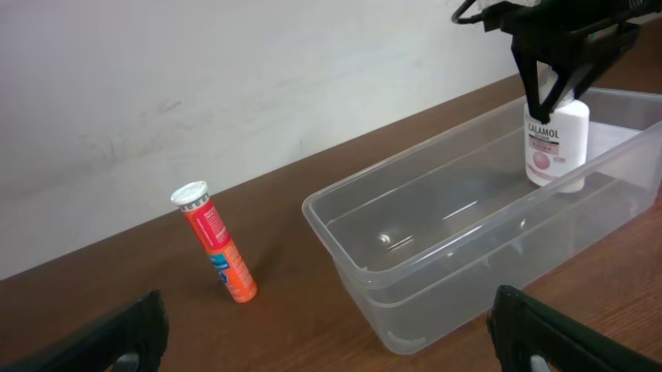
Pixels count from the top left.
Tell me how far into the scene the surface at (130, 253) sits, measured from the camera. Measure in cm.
Around 51.1 cm.
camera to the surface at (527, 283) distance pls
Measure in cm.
It's roughly 27.9 cm from the lens.
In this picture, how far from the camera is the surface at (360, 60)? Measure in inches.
Approximately 23.7 in.
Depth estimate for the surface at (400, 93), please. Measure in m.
0.655 m from the camera.
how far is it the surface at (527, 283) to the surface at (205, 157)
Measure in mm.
507 mm
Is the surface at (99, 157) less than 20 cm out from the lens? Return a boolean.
false
